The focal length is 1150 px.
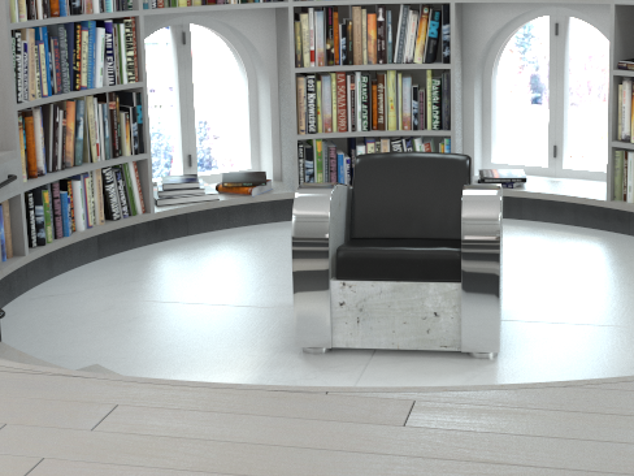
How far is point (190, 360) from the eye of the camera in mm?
4658

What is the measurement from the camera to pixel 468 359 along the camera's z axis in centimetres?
457

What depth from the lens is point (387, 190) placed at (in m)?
4.96

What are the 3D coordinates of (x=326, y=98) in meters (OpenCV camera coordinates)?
(0.06, -0.82, 6.70)

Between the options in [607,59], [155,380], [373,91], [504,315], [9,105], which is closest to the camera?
[155,380]

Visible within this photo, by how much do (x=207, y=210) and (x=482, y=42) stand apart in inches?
76.1

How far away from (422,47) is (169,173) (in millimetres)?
19008

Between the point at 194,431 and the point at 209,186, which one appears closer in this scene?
the point at 194,431

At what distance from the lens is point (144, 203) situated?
251 inches

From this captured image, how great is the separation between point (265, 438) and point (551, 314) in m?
3.00

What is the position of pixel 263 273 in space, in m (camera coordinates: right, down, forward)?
(-0.27, 0.18, 5.80)

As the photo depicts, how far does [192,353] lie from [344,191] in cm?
93

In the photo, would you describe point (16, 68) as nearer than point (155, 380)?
No

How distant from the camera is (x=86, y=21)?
589cm

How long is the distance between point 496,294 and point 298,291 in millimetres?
784

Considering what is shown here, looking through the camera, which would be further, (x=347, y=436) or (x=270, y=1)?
(x=270, y=1)

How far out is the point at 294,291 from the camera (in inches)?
181

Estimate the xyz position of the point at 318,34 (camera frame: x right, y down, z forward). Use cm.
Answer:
(1, -118, 660)

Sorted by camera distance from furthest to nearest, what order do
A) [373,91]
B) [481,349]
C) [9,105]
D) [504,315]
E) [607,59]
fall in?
[607,59], [373,91], [9,105], [504,315], [481,349]

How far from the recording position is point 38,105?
5676 mm

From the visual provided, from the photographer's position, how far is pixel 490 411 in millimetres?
2383

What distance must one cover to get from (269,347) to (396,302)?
587mm

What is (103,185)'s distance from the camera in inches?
243
